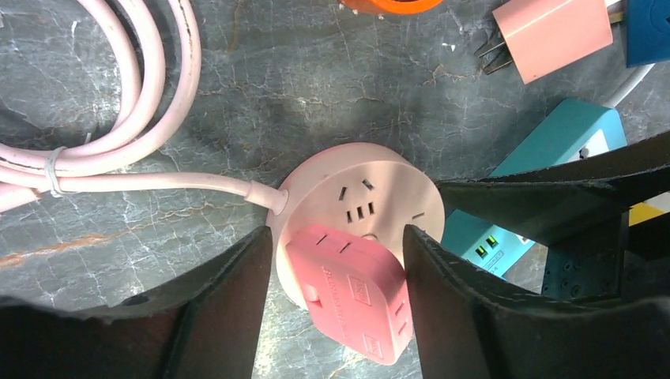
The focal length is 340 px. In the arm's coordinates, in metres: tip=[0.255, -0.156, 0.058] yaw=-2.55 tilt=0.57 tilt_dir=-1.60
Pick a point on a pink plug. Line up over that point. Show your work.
Pink plug: pixel (350, 274)
Going straight down, the gripper lands at: (335, 233)
Gap right in the image: about -0.002 m
Gap up in the image: about -0.006 m
Image right, in the arm's axes = (cos(yaw), sin(yaw)) = (cos(-2.55), sin(-2.55)) = (-0.830, -0.558)
Image up, in the arm's axes = (-sin(yaw), cos(yaw)) = (0.558, -0.830)
Move = gap right * image right + gap up * image up = -0.002 * (-0.830, -0.558) + (-0.006) * (0.558, -0.830) = (-0.002, 0.006) m
New position = tip + move = (0.255, -0.156) + (-0.002, 0.006) = (0.253, -0.150) m
Length of the move = sqrt((-0.002)^2 + 0.006^2) = 0.006 m
Lined up before moving (within 0.02 m)? 0.006 < 0.02, so yes
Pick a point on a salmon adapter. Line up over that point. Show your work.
Salmon adapter: pixel (361, 193)
Going straight down, the gripper lands at: (335, 233)
Gap right in the image: about 0.020 m
Gap up in the image: about 0.007 m
Image right, in the arm's axes = (cos(yaw), sin(yaw)) = (cos(-2.55), sin(-2.55)) = (-0.830, -0.558)
Image up, in the arm's axes = (-sin(yaw), cos(yaw)) = (0.558, -0.830)
Move = gap right * image right + gap up * image up = 0.020 * (-0.830, -0.558) + 0.007 * (0.558, -0.830) = (-0.013, -0.017) m
New position = tip + move = (0.255, -0.156) + (-0.013, -0.017) = (0.242, -0.173) m
Length of the move = sqrt((-0.013)^2 + (-0.017)^2) = 0.021 m
Lined up before moving (within 0.02 m)? 0.021 >= 0.02, so no
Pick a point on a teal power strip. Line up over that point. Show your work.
Teal power strip: pixel (577, 133)
Going straight down, the gripper lands at: (335, 233)
Gap right in the image: about 0.168 m
Gap up in the image: about 0.022 m
Image right, in the arm's axes = (cos(yaw), sin(yaw)) = (cos(-2.55), sin(-2.55)) = (-0.830, -0.558)
Image up, in the arm's axes = (-sin(yaw), cos(yaw)) = (0.558, -0.830)
Move = gap right * image right + gap up * image up = 0.168 * (-0.830, -0.558) + 0.022 * (0.558, -0.830) = (-0.127, -0.112) m
New position = tip + move = (0.255, -0.156) + (-0.127, -0.112) = (0.128, -0.268) m
Length of the move = sqrt((-0.127)^2 + (-0.112)^2) = 0.169 m
Lined up before moving (within 0.02 m)? 0.169 >= 0.02, so no
